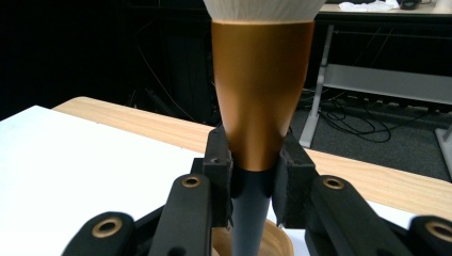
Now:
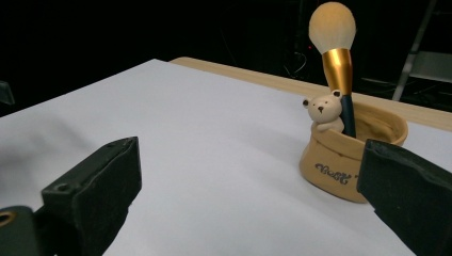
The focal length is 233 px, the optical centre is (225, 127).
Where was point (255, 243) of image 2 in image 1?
out of view
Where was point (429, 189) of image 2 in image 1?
on the gripper
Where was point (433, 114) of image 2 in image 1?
[334, 163]
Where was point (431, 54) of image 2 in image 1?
[337, 67]
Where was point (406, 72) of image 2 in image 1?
[320, 83]
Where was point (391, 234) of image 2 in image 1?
out of view
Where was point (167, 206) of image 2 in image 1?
out of view
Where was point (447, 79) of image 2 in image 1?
[351, 87]
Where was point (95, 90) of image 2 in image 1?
out of view
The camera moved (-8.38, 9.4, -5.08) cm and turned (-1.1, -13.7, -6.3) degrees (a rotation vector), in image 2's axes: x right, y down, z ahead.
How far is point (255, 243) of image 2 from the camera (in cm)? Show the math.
Match in image 1: out of view, so can't triangulate
Depth ≈ 20.5 cm
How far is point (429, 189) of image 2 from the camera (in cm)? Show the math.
Match in image 1: it moves with the camera, so can't triangulate
Depth ≈ 6.2 cm
